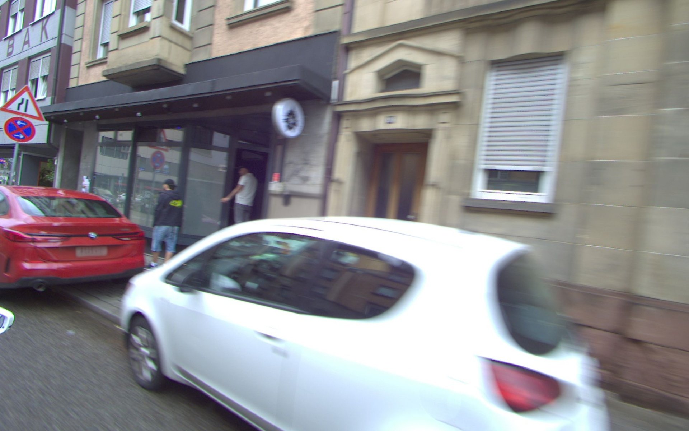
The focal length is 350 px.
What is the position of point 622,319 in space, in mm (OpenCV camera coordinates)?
(2815, 926, 3608)

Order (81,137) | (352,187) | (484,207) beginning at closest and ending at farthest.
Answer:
1. (484,207)
2. (352,187)
3. (81,137)

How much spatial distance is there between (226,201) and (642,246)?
21.8 feet

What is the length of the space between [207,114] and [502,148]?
230 inches

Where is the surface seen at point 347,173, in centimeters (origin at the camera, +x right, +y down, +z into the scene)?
(2, -78, 557)

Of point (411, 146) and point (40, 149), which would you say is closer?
point (411, 146)

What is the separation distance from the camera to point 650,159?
11.8 ft

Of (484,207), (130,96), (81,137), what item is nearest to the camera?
(484,207)

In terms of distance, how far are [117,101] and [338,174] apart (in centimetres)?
576

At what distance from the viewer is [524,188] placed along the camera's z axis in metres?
4.64

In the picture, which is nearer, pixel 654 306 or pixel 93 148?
pixel 654 306

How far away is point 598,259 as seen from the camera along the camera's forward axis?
3786 millimetres

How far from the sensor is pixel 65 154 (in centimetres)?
1119

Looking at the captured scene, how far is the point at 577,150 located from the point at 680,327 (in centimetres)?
193

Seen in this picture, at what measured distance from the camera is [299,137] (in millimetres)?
5992

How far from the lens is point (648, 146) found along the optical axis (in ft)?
12.0

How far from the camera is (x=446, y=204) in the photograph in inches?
188

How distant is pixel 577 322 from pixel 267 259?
3.33m

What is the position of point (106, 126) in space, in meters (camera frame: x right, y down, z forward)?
(-6.56, -2.59, 9.68)

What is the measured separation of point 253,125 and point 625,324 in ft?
23.2

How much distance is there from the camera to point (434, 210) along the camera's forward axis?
4635 millimetres

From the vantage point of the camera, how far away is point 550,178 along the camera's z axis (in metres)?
4.31

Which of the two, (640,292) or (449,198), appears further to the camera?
(449,198)
